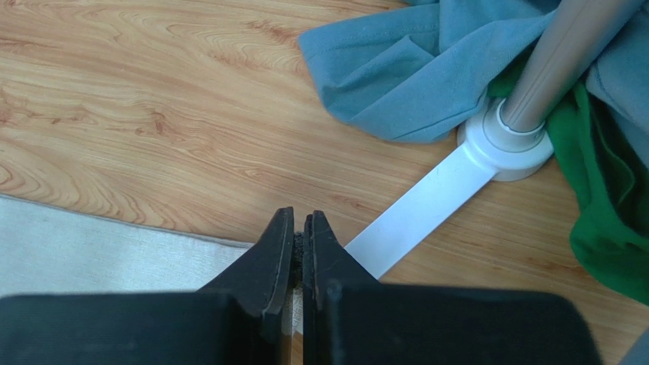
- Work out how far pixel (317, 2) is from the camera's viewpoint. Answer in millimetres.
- about 351 mm
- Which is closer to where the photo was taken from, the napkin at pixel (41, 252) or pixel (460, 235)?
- pixel (460, 235)
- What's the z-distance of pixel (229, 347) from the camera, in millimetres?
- about 39 mm
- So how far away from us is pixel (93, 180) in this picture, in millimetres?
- about 345 mm
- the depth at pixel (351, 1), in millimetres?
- about 345 mm
